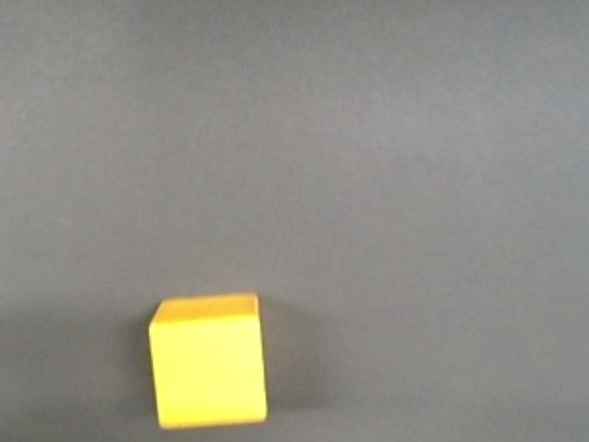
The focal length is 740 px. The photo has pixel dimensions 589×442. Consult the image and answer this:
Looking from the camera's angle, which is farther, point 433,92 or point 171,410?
point 433,92

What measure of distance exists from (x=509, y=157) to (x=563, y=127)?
3.0 cm

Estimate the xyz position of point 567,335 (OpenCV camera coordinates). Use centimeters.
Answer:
(14.0, 6.0, 39.5)

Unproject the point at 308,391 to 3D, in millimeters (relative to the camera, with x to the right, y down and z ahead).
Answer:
(7, 89, 386)

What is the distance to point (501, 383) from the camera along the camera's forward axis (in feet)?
1.294

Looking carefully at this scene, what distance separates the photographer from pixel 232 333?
32.5 centimetres

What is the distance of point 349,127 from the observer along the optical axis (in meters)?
0.375

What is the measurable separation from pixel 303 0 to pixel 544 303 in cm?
19.6

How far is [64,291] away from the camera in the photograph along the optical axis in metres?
0.370

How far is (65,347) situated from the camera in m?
0.373

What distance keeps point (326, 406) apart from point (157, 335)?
0.112 metres

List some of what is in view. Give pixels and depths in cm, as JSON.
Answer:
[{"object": "block", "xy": [209, 362], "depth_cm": 32.4}]

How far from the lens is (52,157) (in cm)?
36.3

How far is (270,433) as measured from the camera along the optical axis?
1.268ft

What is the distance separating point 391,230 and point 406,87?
0.234 feet

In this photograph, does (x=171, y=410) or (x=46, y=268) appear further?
(x=46, y=268)

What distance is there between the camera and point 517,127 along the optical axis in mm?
382
